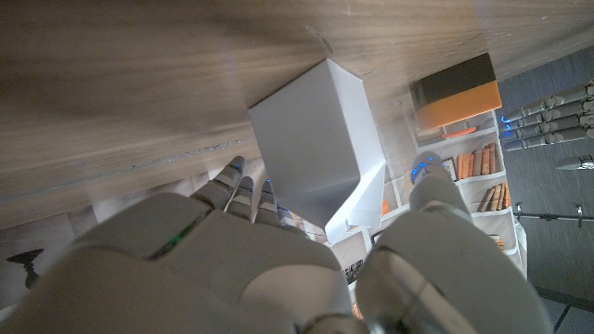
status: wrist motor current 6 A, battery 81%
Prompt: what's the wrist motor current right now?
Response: the wrist motor current is 6 A.

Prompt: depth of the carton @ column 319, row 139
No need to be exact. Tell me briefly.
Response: The carton @ column 319, row 139 sits 14 cm from the camera.

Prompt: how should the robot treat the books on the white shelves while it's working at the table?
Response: leave them alone, avoid bumping them

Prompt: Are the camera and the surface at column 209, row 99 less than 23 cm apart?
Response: Yes

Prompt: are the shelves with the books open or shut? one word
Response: open

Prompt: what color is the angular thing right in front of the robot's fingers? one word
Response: white

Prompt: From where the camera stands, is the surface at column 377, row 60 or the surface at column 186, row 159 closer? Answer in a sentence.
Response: Between the surface at column 377, row 60 and the surface at column 186, row 159, the one that comes first in depth is the surface at column 377, row 60.

